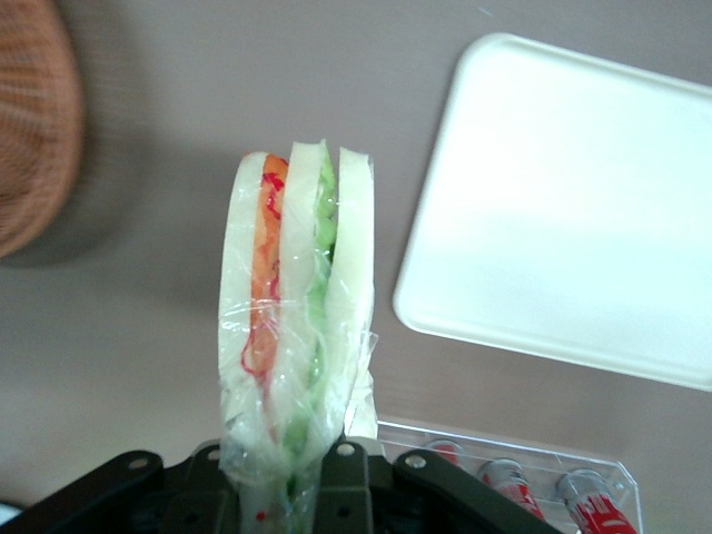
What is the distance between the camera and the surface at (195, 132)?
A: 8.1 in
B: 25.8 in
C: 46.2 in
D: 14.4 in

D

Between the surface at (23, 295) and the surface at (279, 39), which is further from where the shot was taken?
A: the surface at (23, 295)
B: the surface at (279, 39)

A

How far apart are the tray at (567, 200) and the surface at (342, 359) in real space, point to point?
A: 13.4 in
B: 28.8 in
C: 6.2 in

A

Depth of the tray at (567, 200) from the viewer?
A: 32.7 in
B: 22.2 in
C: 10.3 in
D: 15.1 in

D

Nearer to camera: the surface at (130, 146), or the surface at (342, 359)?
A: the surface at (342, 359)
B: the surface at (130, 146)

A

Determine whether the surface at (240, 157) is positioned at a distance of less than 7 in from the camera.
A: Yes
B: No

B

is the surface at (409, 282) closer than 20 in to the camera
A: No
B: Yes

B

